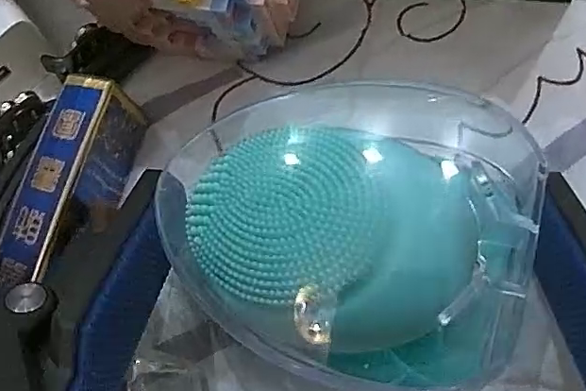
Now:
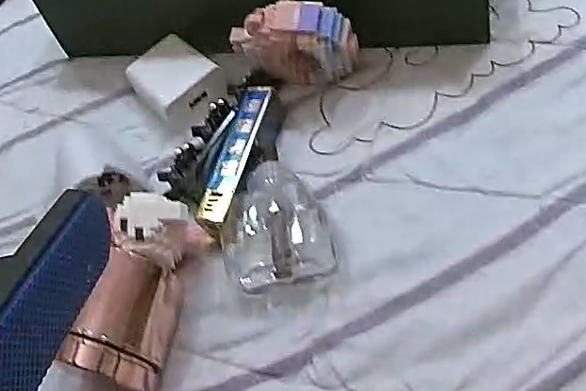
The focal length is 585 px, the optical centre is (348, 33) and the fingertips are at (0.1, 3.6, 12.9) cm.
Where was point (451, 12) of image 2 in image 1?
out of view
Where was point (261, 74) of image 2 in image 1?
[103, 36]
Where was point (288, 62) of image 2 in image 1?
[146, 23]
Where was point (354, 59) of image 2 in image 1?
[287, 21]
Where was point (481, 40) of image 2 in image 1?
out of view
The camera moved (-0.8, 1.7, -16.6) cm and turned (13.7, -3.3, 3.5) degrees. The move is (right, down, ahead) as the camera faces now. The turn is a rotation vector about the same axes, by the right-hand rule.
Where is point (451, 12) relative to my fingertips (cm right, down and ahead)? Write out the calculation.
Match in image 1: out of view, so can't triangulate
Depth by eye: about 29.5 cm
Right of the camera = (x - centre x) * depth / focal length = (451 - 348) * 29.5 / 585 = 5.2 cm
Down from the camera = (y - centre y) * depth / focal length = (12 - 33) * 29.5 / 585 = -1.1 cm
From the fingertips = (right, down, depth) - fingertips = (5.2, -1.1, 29.5) - (0.1, 3.6, 12.9) = (5.1, -4.7, 16.6) cm
Between the fingers? no
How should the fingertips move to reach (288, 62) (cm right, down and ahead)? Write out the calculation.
Match in image 1: (146, 23)
Lens distortion: small
With the camera's turn undone = (146, 23) rotated by (-13.7, 3.3, -3.5) degrees = (182, 176)
Shift in y = 176 - 62 = 114 px
Pixels from centre = 176 - 33 = 143 px
Depth = (focal length * move down - pixels from centre * move ahead) / shift = (585 * 1.7 - 143 * (-16.6)) / 114 = (994.5 - (-2373.8)) / 114 = 3368.3 / 114 = 29.5 cm
Right of the camera = (x - centre x) * depth / focal length = (288 - 348) * 29.5 / 585 = -3.0 cm
Down from the camera = (y - centre y) * depth / focal length = (62 - 33) * 29.5 / 585 = 1.5 cm
From the fingertips = (right, down, depth) - fingertips = (-3.0, 1.5, 29.5) - (0.1, 3.6, 12.9) = (-3.1, -2.1, 16.6) cm
Between the fingers? no
